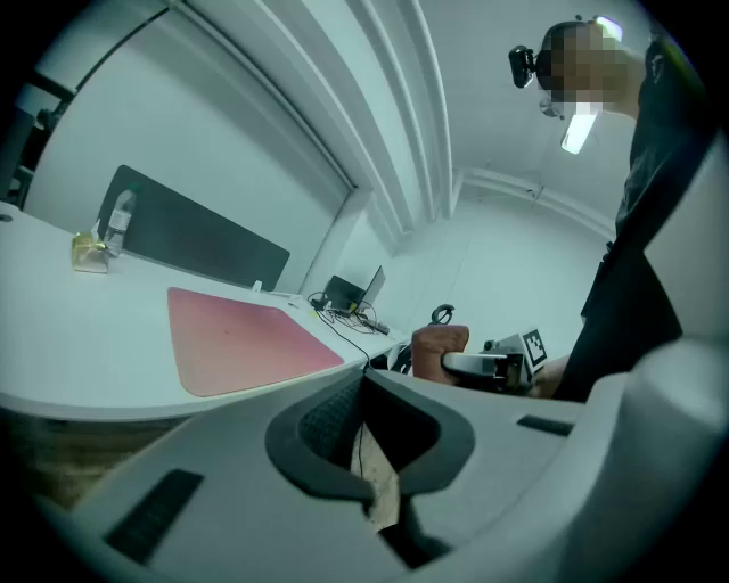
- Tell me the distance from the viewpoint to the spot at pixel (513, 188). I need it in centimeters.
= 155.7
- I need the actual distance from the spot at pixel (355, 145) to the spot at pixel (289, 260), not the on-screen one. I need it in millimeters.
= 952
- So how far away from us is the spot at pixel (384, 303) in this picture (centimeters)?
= 217.5
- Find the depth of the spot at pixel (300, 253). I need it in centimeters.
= 123.0
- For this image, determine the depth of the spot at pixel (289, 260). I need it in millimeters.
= 1171
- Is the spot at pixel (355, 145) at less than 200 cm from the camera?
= Yes.
